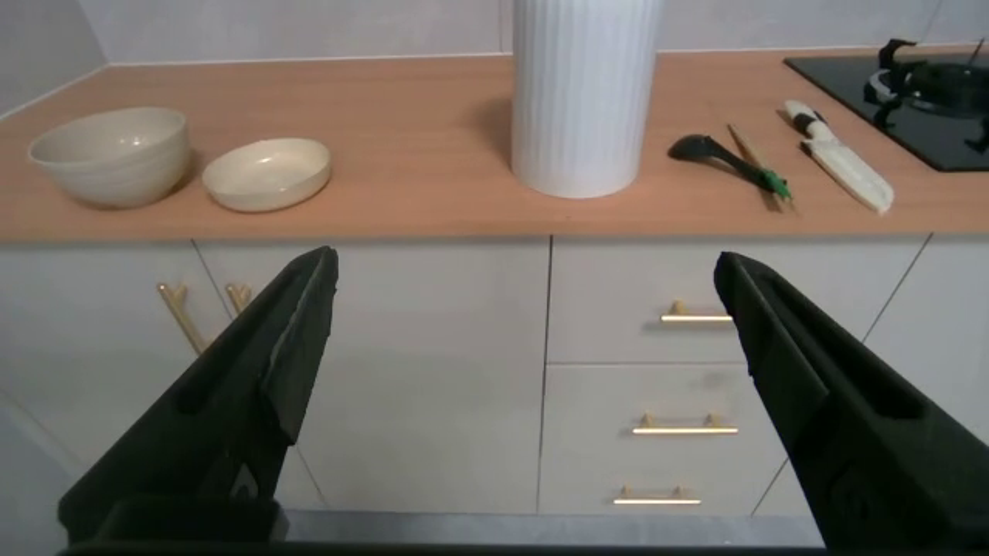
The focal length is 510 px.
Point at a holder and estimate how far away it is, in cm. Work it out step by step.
Position in the image: (584, 93)
Opposite edges: (513, 99), (649, 99)
Span in the image = 649 - 513 = 136 px
Real span ~ 12.2 cm
Distance = focal length * real span / span in the image = 510 * 12.2 / 136 = 45.8 cm
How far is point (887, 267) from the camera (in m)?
0.515
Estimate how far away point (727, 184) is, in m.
0.513
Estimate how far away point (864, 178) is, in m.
0.506
